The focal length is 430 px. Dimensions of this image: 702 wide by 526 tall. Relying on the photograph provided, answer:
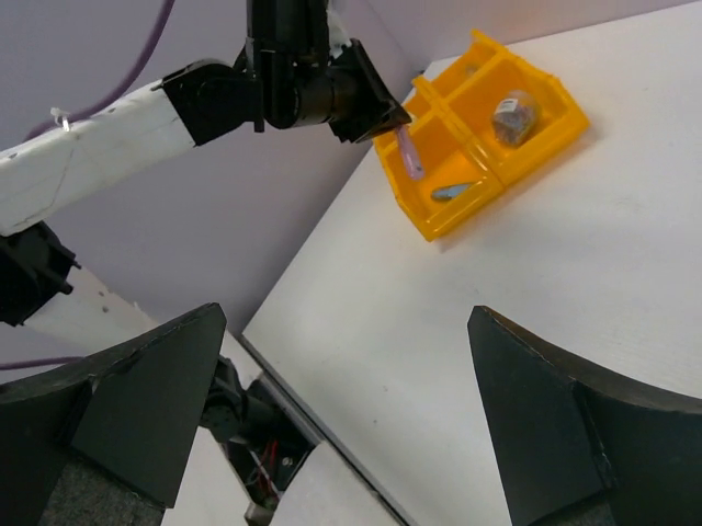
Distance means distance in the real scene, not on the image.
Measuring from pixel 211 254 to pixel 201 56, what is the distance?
34.9cm

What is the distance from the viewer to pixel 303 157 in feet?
2.871

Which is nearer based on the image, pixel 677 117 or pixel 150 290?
pixel 677 117

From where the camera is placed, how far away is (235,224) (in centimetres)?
82.7

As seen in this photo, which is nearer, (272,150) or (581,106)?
(581,106)

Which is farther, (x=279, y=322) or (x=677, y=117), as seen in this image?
(x=279, y=322)

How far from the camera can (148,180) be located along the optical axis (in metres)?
0.730

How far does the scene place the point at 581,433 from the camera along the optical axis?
0.243 ft

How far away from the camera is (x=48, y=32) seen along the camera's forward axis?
0.610 meters

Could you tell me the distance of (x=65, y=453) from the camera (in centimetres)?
7.2

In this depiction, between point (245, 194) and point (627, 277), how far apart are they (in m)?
0.651

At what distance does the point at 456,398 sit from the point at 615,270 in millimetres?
204

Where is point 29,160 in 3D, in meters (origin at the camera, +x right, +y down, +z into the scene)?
(-0.264, -0.079, 0.339)

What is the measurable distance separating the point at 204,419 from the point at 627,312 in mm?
471

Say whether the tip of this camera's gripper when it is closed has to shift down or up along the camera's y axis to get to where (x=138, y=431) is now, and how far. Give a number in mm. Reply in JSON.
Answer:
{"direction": "down", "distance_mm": 19}

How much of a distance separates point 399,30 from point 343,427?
2.593 feet

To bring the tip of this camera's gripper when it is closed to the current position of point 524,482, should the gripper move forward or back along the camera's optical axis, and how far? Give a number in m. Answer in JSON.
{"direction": "back", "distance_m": 0.050}

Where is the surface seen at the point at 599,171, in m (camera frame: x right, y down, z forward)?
(0.273, -0.101, 0.488)

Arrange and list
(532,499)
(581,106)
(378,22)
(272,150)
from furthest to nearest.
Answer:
(378,22) → (272,150) → (581,106) → (532,499)

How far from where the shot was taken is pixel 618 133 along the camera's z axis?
1.639ft

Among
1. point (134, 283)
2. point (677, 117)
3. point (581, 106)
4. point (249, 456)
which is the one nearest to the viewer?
point (677, 117)

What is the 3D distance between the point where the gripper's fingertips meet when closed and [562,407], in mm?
81

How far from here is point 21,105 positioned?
61.1 cm

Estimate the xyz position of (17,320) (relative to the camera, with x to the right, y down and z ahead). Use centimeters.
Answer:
(-30.3, 5.3, 37.5)

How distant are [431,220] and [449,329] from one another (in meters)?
0.149

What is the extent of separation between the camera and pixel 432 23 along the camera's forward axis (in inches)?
32.42

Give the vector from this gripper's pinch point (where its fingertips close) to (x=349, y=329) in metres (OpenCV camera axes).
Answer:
(-0.011, 0.082, 0.478)
